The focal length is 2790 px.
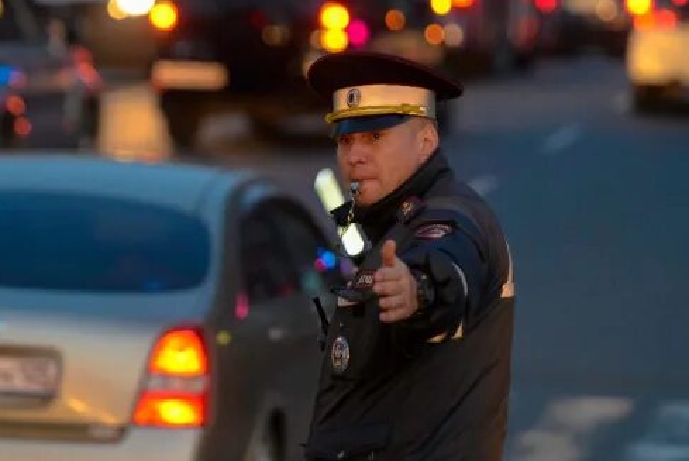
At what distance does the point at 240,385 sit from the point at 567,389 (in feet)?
15.1

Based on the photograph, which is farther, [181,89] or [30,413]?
[181,89]

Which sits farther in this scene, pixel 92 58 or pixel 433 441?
pixel 92 58

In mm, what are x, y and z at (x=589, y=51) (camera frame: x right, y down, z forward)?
(4193, -3061, 47705)

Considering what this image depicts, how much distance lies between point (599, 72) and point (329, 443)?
3723 cm

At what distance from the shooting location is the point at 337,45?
81.2ft

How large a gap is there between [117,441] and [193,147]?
58.1 ft

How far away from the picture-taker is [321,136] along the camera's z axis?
28.1m

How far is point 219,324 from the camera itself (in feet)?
28.0

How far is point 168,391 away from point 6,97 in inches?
348

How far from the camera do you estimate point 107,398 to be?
823cm

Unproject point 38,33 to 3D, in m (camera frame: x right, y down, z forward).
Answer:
(-1.97, -1.27, 17.92)

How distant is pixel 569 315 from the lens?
15.5 metres

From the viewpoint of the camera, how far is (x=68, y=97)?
60.0ft

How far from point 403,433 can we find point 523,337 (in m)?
9.58

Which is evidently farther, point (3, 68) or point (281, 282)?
point (3, 68)

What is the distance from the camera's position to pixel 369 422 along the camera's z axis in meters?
5.11

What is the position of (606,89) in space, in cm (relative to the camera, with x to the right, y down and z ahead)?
(345, -186, 3675)

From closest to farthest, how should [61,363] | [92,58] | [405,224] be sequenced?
[405,224], [61,363], [92,58]

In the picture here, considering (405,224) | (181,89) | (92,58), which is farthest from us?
(92,58)

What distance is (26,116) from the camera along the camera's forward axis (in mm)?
17244

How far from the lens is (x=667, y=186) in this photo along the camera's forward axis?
23.0 meters

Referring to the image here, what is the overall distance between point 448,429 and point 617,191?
1756 cm
